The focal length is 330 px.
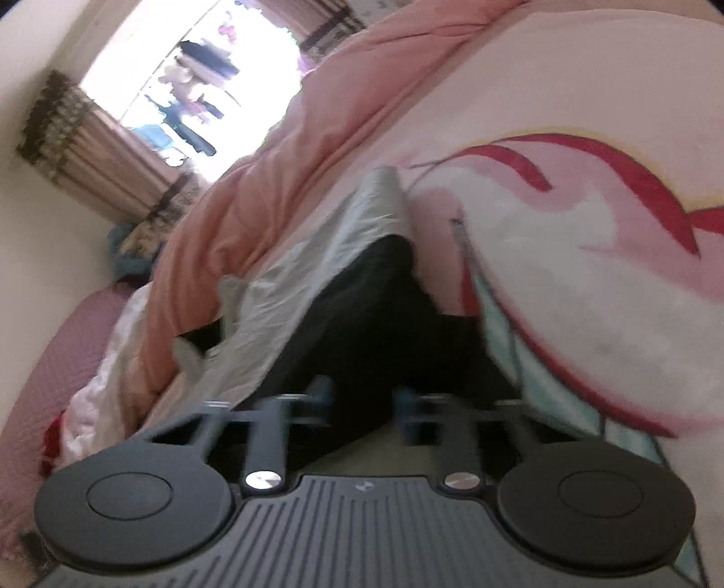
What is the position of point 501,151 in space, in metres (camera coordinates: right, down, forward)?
(0.103, -0.112, 0.218)

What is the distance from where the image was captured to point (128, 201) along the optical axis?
1.885m

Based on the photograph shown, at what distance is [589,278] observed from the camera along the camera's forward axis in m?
0.127

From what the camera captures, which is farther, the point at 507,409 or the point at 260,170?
the point at 260,170

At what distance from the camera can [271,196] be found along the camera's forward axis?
601mm

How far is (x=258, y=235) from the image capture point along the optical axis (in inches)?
24.08

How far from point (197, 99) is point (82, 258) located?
1.606 metres

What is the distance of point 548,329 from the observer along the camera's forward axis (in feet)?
0.431

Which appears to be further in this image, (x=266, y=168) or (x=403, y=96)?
(x=266, y=168)

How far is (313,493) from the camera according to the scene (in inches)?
2.10

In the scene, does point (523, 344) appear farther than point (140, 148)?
No

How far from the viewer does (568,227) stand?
0.148m

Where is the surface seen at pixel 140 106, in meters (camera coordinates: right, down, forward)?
(-1.948, -1.712, 2.102)

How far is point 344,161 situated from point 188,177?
1.888 meters

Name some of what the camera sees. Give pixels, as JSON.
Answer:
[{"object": "bright curtained window", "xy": [181, 100]}]

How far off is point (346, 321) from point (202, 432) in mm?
91

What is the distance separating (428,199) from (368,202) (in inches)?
2.35

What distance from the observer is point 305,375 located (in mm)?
146
